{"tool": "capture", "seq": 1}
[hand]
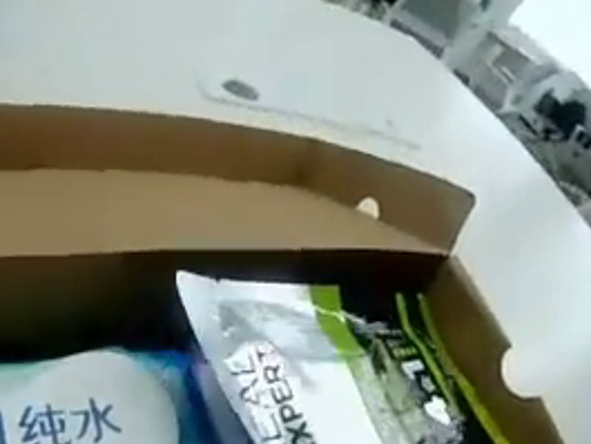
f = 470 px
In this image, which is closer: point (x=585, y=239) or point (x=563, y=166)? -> point (x=585, y=239)
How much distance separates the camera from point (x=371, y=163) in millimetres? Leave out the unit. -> 318
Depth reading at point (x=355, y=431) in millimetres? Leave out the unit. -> 144
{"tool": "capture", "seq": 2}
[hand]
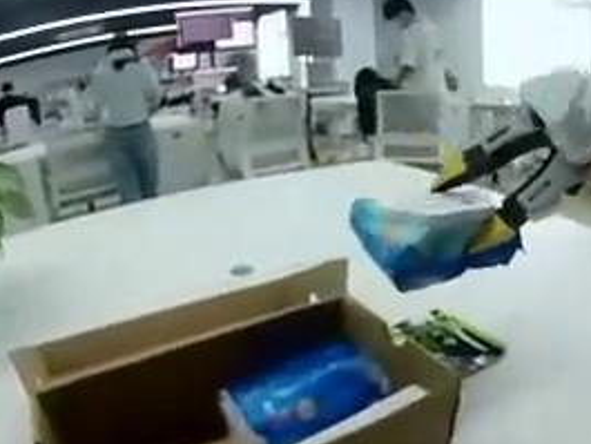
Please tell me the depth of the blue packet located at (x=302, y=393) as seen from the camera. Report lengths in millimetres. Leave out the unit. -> 340
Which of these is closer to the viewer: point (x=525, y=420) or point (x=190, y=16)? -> point (x=525, y=420)
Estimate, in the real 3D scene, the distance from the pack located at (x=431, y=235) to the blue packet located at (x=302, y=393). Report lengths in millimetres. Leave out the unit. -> 164
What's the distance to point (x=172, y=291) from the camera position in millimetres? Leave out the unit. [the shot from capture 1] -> 176
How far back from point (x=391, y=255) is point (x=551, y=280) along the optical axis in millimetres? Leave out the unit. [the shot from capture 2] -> 261
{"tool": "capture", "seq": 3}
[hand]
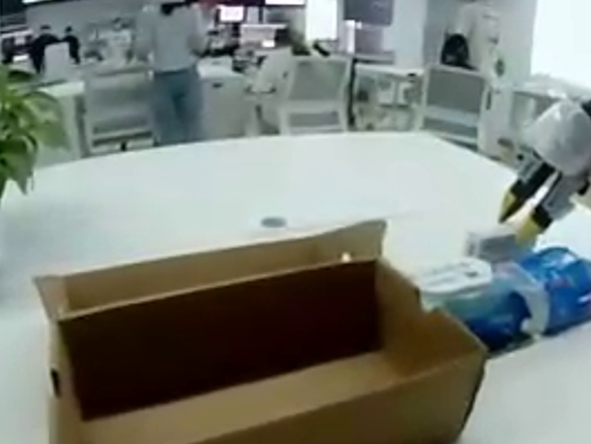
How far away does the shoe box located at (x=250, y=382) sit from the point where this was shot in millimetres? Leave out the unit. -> 398
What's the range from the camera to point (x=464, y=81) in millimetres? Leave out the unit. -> 3107
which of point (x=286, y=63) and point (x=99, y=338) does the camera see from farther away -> point (x=286, y=63)
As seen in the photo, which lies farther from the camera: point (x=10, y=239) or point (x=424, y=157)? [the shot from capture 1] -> point (x=424, y=157)
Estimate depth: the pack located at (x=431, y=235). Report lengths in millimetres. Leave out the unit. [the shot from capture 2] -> 377
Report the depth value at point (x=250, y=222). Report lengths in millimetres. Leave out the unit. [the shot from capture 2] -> 950
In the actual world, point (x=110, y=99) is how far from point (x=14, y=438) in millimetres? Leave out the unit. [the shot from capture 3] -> 3234
